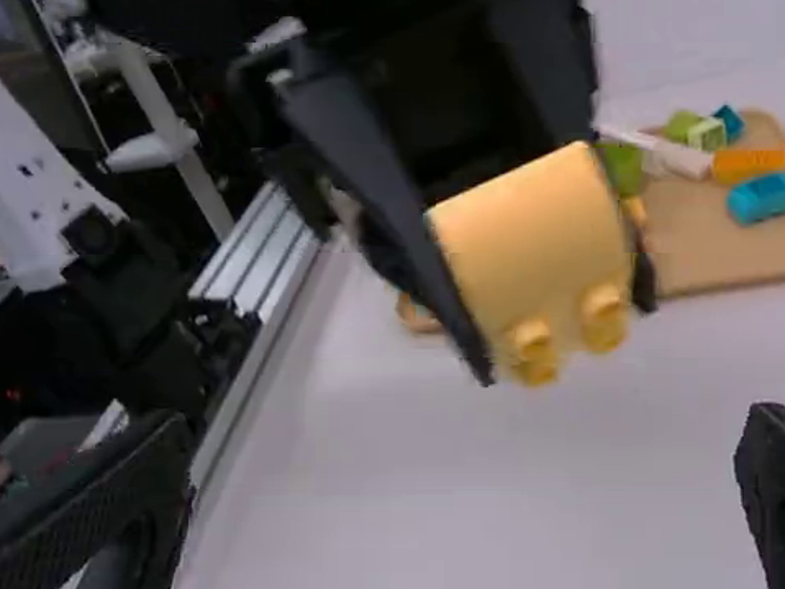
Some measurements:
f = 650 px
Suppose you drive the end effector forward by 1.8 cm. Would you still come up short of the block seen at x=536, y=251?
yes
